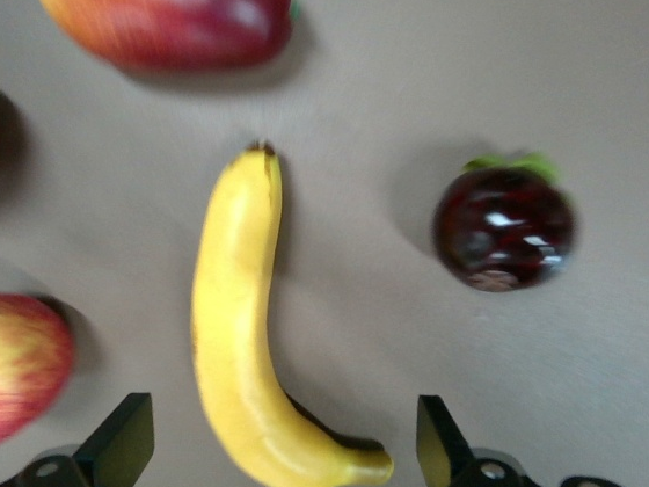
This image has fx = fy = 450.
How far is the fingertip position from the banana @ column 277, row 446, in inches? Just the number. 2.9
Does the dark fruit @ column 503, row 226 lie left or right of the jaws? right
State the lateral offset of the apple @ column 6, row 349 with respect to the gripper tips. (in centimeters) 13.3 left
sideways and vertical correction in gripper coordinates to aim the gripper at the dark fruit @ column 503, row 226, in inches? 3.5 right, then 2.7 up
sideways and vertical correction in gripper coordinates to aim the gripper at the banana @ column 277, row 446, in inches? 0.3 left, then 1.7 down
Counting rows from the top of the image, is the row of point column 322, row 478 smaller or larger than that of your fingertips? larger
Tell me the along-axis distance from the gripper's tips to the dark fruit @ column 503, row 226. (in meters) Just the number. 0.030
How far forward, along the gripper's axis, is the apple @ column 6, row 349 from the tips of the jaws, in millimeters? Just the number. 45
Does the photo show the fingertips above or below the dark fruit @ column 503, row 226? below
